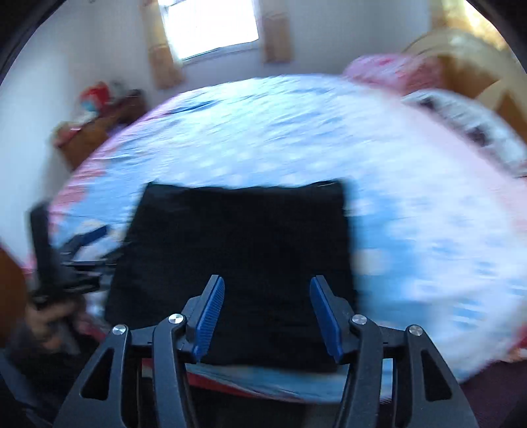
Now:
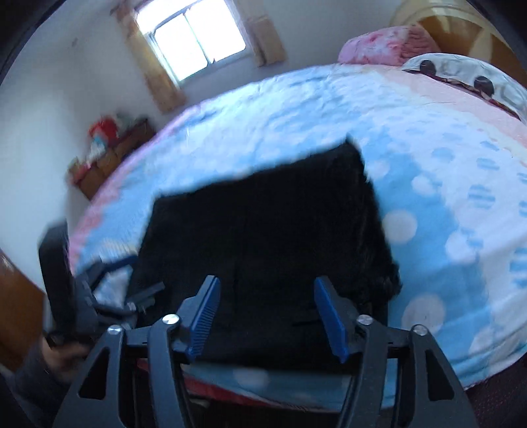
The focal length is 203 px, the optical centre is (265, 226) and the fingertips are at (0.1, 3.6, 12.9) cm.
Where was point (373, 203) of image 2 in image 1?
[348, 238]
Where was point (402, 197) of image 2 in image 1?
[376, 237]
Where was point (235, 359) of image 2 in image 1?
[226, 355]
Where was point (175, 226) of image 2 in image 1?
[165, 218]
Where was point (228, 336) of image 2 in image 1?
[219, 334]
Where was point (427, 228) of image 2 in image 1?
[393, 267]
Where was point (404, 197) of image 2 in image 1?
[378, 237]
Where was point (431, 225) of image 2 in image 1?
[396, 265]
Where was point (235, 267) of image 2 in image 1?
[226, 271]
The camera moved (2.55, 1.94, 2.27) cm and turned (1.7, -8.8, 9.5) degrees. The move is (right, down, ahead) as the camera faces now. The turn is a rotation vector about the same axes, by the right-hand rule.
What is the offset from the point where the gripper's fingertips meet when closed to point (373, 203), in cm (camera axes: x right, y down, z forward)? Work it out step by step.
Match in image 1: (348, 238)
Lens distortion: too large to triangulate
Depth by eye ≈ 13.2 cm
Right of the camera ≈ 7.8 cm
Down from the camera ≈ -1.6 cm
Offset = (right, down, depth) − fingertips = (7.8, -1.6, 13.2) − (0.1, 3.6, 12.9) = (7.7, -5.2, 0.3) cm
Would the fingertips close on that exact spot? no
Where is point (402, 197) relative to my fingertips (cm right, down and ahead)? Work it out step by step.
Match in image 1: (376, 237)
Lens distortion: too large to triangulate
Depth by eye ≈ 14.5 cm
Right of the camera ≈ 11.8 cm
Down from the camera ≈ -2.5 cm
Offset = (right, down, depth) − fingertips = (11.8, -2.5, 14.5) − (0.1, 3.6, 12.9) = (11.7, -6.1, 1.6) cm
Would the fingertips close on that exact spot? no
